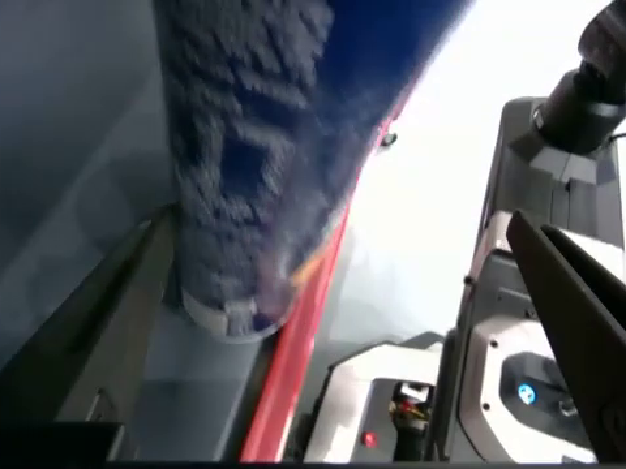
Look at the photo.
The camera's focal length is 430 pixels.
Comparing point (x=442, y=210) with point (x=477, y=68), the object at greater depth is point (x=477, y=68).
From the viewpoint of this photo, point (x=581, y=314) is 10 centimetres away.
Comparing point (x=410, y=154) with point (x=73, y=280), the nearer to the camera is point (x=73, y=280).
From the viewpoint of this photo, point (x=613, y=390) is 9 centimetres away.
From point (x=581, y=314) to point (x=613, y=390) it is 2 centimetres.
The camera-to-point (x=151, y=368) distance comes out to 21 centimetres.
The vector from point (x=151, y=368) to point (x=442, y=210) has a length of 149 centimetres.
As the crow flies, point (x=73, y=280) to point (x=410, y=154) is 158 centimetres.
